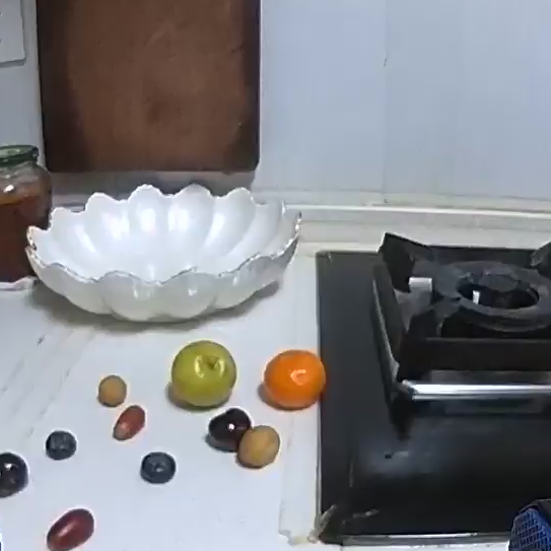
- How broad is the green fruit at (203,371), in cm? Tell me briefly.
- Close to 4.7cm.
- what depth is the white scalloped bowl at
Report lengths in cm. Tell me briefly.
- Its depth is about 71.2cm.
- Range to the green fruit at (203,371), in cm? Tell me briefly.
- The depth is 44.3cm.
